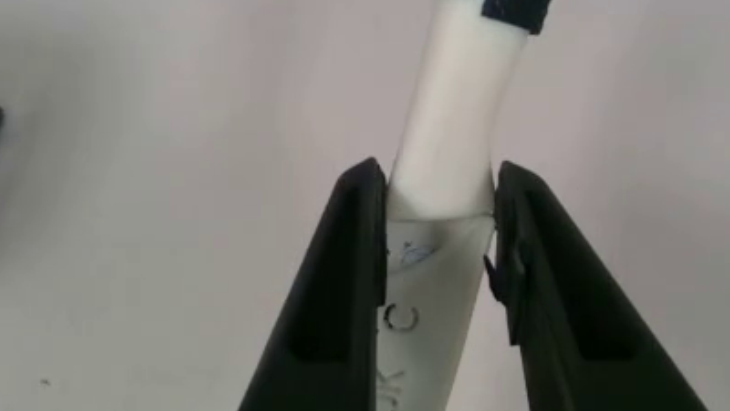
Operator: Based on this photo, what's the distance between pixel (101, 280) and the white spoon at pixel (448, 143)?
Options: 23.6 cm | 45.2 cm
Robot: 23.6 cm
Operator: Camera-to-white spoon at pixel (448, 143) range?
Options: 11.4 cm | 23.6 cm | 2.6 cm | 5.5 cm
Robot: 11.4 cm
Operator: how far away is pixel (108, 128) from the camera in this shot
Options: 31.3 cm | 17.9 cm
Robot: 31.3 cm
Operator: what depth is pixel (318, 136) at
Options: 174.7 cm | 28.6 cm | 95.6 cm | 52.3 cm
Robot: 28.6 cm
